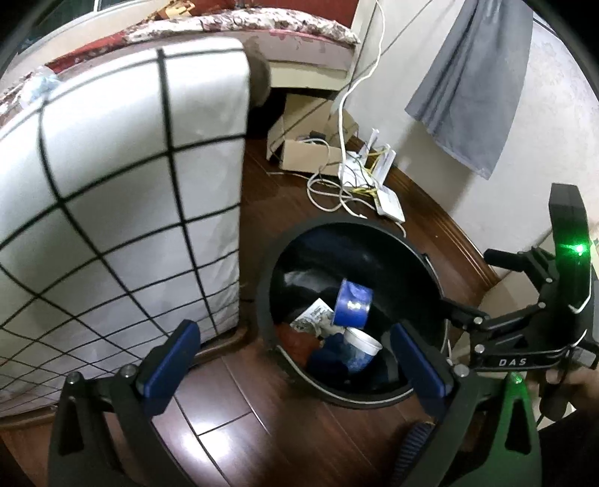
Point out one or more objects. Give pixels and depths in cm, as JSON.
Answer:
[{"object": "white grid-pattern cover", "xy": [112, 187], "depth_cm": 6.1}]

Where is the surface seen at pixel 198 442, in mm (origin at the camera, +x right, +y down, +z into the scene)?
(-169, 334, 281)

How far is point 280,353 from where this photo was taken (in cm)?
18.6

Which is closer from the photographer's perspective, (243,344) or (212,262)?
(212,262)

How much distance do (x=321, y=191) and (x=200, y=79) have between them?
2.270 feet

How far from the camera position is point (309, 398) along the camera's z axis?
0.37 m

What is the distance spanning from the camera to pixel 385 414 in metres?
0.36

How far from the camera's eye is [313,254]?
0.34 metres

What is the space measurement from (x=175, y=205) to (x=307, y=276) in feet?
1.03

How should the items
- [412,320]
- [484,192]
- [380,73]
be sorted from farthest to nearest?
[380,73] > [484,192] > [412,320]

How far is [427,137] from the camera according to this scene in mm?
622

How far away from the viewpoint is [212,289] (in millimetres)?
160

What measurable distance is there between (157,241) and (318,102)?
93.8cm

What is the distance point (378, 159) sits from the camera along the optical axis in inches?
29.17

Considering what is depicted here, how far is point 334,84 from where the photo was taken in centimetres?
72.7

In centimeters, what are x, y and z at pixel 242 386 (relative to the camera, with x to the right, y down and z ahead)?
(-9.3, 24.0, 36.4)

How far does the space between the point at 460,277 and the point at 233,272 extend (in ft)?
2.50

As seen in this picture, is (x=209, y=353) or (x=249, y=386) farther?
(x=249, y=386)
